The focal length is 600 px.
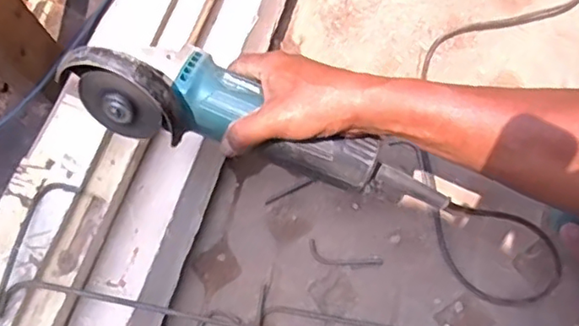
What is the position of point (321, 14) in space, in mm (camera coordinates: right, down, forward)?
(47, -213, 855)

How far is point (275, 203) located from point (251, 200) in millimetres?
32

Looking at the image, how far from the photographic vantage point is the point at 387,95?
0.451 metres

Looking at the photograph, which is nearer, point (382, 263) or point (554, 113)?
point (554, 113)

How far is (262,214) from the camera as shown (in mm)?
753

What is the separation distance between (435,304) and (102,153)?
0.420 metres

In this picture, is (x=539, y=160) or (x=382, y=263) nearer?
(x=539, y=160)

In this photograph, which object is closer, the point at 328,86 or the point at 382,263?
the point at 328,86

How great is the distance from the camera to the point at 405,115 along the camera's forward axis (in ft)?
1.472

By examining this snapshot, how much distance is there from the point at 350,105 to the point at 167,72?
15.9 cm

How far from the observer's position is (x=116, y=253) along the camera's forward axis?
668 mm

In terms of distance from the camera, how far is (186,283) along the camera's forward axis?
73.1 centimetres

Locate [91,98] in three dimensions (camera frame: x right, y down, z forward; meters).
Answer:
(-0.168, -0.055, 0.507)

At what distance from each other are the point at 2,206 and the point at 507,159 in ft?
1.647

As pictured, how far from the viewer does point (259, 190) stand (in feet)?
2.514

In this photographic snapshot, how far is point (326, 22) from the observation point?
0.849 m

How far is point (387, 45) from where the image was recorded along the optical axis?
0.820 meters

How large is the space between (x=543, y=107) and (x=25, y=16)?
570 mm

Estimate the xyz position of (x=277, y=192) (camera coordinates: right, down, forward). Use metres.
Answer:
(-0.016, 0.038, 0.763)

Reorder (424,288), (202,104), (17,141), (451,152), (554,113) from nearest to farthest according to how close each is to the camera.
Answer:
(554,113)
(451,152)
(202,104)
(424,288)
(17,141)

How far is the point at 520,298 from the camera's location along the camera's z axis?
676 mm

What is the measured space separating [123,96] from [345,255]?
353mm

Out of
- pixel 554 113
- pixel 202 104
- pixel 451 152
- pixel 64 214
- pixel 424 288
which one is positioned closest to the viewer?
pixel 554 113
